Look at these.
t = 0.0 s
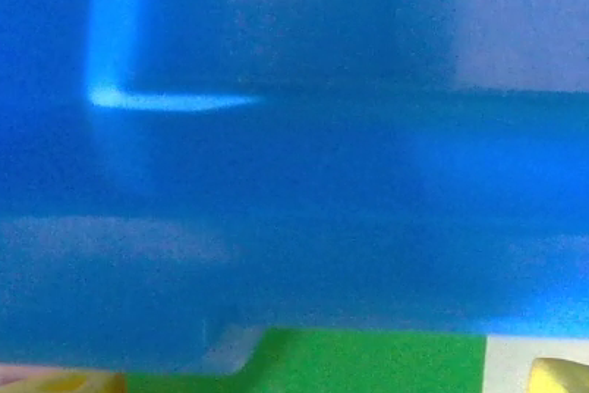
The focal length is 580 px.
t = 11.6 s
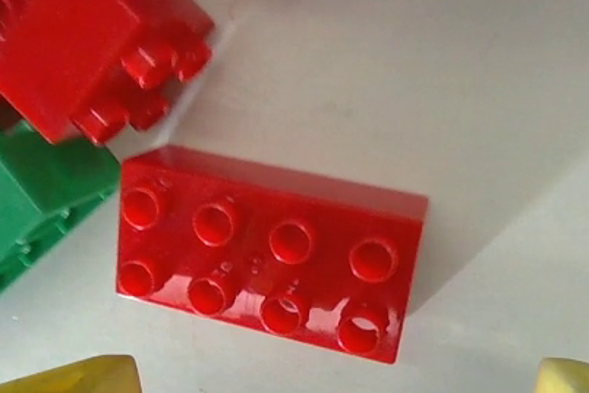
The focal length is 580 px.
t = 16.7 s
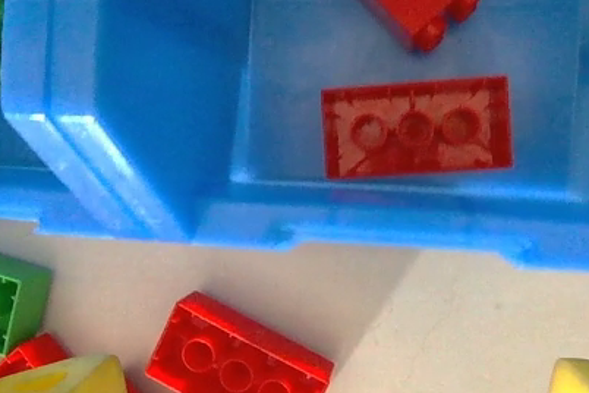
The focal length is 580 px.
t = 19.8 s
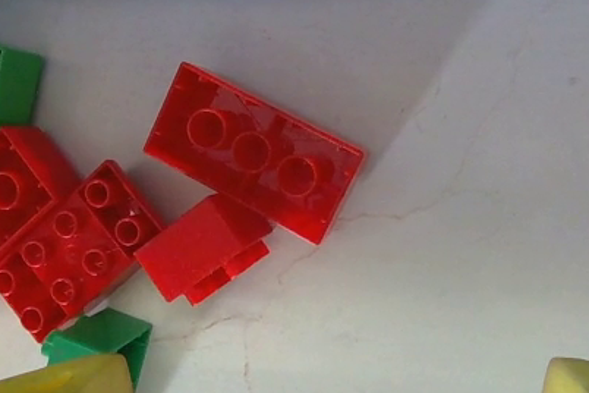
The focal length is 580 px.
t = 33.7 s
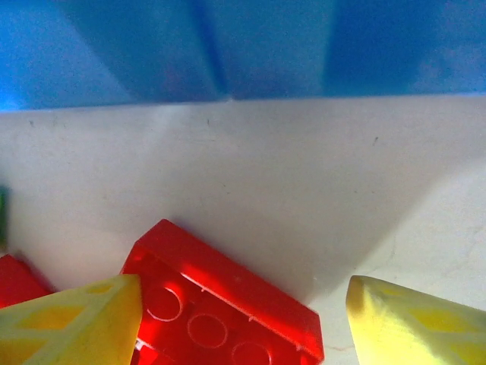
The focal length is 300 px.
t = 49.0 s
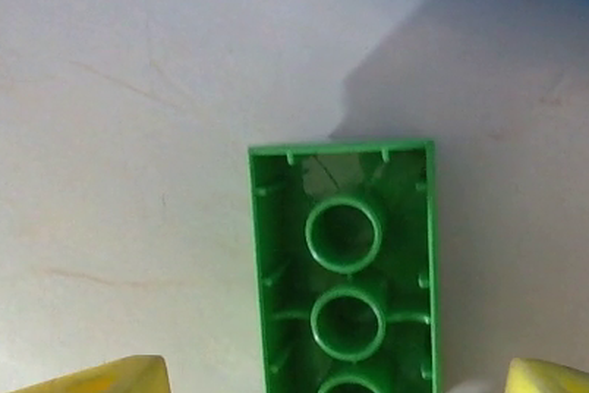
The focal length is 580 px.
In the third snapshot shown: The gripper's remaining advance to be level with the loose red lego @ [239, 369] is 9.0cm.
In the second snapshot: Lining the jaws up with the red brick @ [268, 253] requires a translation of 1.4cm left and 0.8cm up.
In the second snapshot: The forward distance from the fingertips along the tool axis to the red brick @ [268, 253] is 2.7cm.
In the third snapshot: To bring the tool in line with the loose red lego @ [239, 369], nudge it left.
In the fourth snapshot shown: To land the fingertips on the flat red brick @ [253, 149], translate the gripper 2.6cm left, 0.0cm up and 9.4cm forward.
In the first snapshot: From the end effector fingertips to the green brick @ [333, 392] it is 2.0cm.
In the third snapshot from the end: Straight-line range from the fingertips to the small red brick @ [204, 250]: 8.8cm.
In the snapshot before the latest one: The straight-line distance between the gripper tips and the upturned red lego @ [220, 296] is 1.2cm.
